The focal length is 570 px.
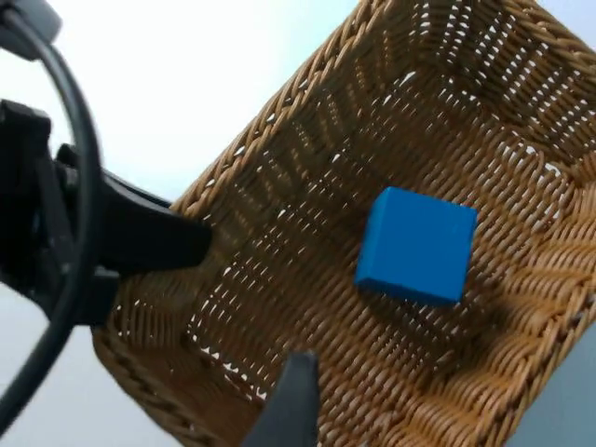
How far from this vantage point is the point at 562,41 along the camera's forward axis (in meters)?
0.31

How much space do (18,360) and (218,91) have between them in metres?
0.28

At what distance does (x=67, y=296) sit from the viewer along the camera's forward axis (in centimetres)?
18.3

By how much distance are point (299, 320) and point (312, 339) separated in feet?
0.05

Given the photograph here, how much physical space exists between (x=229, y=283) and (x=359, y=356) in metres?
0.09

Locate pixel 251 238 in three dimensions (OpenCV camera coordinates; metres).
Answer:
(-0.029, -0.001, 0.359)

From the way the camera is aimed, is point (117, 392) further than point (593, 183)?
Yes

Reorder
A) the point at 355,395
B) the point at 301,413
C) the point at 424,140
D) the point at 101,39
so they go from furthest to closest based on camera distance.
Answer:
the point at 101,39
the point at 424,140
the point at 355,395
the point at 301,413

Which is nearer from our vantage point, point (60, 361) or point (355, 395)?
point (355, 395)

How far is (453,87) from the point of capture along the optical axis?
0.38 meters

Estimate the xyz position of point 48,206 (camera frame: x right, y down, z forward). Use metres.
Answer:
(-0.087, -0.012, 0.200)

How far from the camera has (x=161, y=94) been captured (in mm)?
507

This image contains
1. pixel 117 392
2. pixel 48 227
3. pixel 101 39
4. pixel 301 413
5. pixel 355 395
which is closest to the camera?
pixel 301 413

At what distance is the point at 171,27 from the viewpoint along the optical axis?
527mm

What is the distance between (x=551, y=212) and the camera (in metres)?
0.36

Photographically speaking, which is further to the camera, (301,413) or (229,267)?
(229,267)

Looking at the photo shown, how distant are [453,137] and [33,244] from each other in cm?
27.4

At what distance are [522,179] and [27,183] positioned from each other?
293mm

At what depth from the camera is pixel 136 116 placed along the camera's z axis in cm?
50.5

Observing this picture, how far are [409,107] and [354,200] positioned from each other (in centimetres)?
7.4

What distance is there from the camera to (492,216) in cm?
36.5

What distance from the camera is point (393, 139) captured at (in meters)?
0.38

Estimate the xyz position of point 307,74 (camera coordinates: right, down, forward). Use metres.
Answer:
(0.006, -0.087, 0.300)
